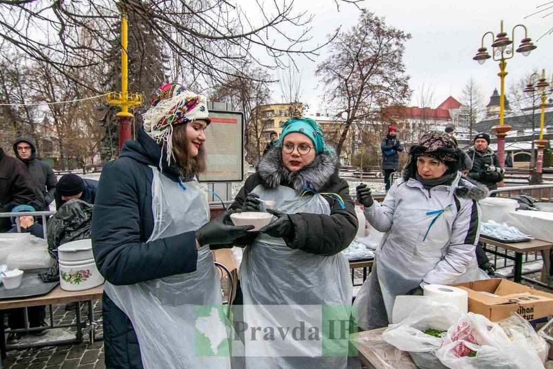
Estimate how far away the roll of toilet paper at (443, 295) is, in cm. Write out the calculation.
Endpoints: (422, 286), (468, 305)
True span ≈ 25.3 cm
Span in the image = √((468 - 422)² + (305 - 286)²) = 50 px
Focal length ≈ 310 px
Distance = focal length × true span / span in the image = 310 × 25.3 / 50 = 156.9 cm
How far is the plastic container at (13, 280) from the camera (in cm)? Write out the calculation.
Endpoints: (1, 278), (22, 278)
True span ≈ 14.5 cm
Span in the image = 22 - 1 = 21 px
Distance = focal length × true span / span in the image = 310 × 14.5 / 21 = 214.0 cm
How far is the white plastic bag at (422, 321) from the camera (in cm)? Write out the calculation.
Endpoints: (392, 314), (464, 314)
True span ≈ 34.0 cm
Span in the image = 464 - 392 = 72 px
Distance = focal length × true span / span in the image = 310 × 34.0 / 72 = 146.4 cm
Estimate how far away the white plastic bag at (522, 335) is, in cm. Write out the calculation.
Endpoints: (501, 319), (544, 362)
True span ≈ 27.5 cm
Span in the image = √((544 - 501)² + (362 - 319)²) = 61 px
Distance = focal length × true span / span in the image = 310 × 27.5 / 61 = 139.8 cm
